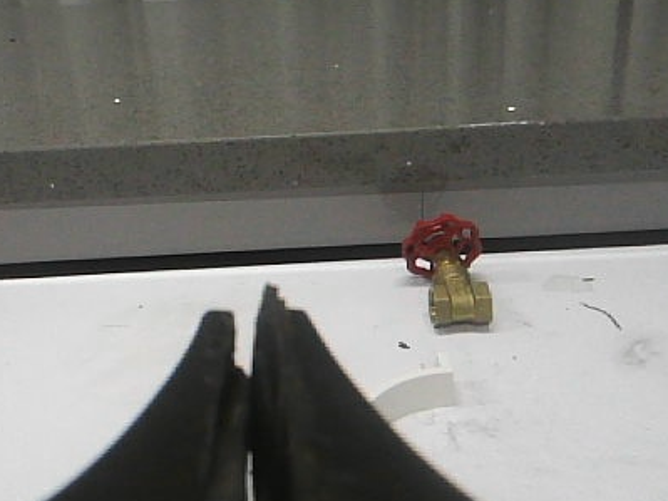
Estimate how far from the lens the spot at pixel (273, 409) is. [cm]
10.0 centimeters.

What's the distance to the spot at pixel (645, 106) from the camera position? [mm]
580 millimeters.

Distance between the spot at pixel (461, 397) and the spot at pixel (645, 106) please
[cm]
26.3 centimeters.

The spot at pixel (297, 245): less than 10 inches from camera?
No.

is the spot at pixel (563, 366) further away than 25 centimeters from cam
Yes.

